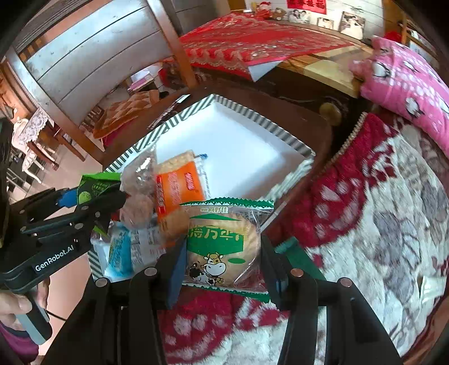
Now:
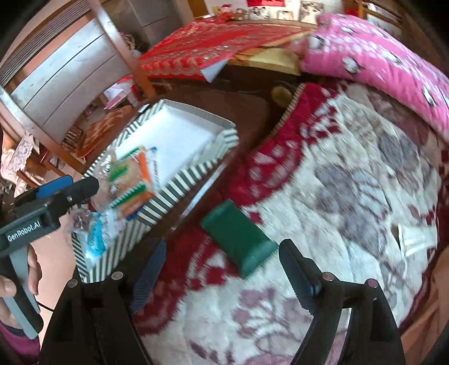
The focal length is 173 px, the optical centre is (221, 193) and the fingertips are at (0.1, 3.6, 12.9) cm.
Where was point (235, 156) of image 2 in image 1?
[302, 185]
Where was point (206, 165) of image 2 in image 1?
[278, 196]
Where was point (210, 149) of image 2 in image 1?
[289, 180]
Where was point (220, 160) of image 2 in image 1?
[290, 190]
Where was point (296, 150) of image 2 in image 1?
[359, 190]
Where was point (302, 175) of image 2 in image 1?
[365, 220]
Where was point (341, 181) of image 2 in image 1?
[393, 231]
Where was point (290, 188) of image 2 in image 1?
[354, 234]
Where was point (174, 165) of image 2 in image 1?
[232, 184]
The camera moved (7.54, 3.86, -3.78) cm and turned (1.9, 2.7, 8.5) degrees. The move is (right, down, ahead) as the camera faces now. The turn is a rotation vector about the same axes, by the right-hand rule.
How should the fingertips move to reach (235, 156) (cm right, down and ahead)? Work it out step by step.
Match in image 1: (302, 185)
Lens distortion: too large to triangulate
Depth ≈ 25.5 cm
Right of the camera ≈ 2.1 cm
Down from the camera ≈ -5.7 cm
Offset = (right, down, depth) − fingertips = (2.1, -5.7, 25.5) − (0.1, 3.6, 12.9) = (2.0, -9.3, 12.6) cm
If I closed now, would that point be between the fingertips? no
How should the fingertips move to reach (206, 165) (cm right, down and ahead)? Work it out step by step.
Match in image 1: (278, 196)
Lens distortion: small
With the camera's turn undone = (278, 196) rotated by (-1.9, -2.7, -8.5) degrees = (269, 194)
Parallax in x = 269 − 206 = 63 px
Pixels from centre = 269 − 221 = 48 px
Depth = (focal length × move right − pixels from centre × move ahead) ÷ parallax = (173 × 7.54 − 48 × (-3.78)) ÷ 63 = (1304.42 − (-181.44)) ÷ 63 = 1485.86 ÷ 63 = 23.6 cm
Right of the camera = (x − centre x) × depth ÷ focal length = (206 − 221) × 23.6 ÷ 173 = -2.0 cm
Down from the camera = (y − centre y) × depth ÷ focal length = (165 − 193) × 23.6 ÷ 173 = -3.8 cm
Offset = (right, down, depth) − fingertips = (-2.0, -3.8, 23.6) − (0.1, 3.6, 12.9) = (-2.1, -7.4, 10.7) cm
If I closed now, would that point be between the fingertips? no
